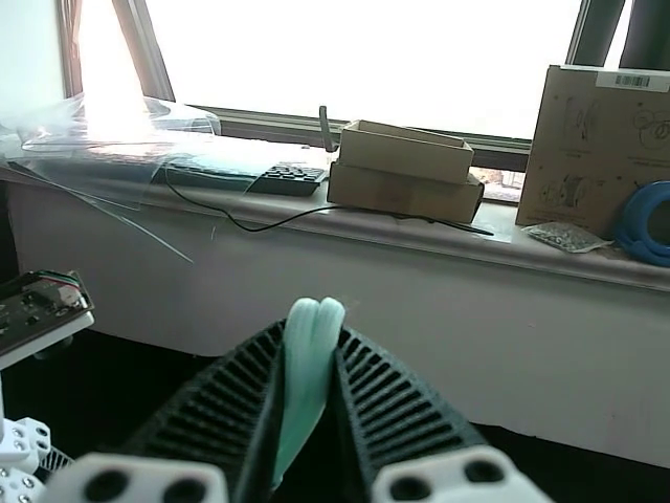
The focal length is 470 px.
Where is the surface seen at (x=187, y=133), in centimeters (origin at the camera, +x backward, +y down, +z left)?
(-83.4, -19.4, 25.0)

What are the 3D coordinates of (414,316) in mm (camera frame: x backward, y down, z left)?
(-607, 93, -107)

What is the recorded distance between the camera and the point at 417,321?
608 millimetres

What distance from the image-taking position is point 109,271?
0.756m

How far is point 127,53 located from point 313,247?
27.36 inches

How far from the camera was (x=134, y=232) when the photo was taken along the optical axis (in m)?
0.703

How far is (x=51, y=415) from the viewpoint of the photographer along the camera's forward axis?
651 millimetres

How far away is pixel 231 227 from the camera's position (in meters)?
0.639

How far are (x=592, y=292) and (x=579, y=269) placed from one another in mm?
34

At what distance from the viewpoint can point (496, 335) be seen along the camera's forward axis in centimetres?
58.0

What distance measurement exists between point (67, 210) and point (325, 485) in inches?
21.67

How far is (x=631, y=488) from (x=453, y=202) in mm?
378

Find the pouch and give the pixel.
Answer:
[311,326]

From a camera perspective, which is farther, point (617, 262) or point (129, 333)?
point (129, 333)

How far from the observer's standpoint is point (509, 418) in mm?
612

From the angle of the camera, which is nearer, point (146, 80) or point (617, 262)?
point (617, 262)

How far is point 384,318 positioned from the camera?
0.622 m

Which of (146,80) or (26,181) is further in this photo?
(146,80)
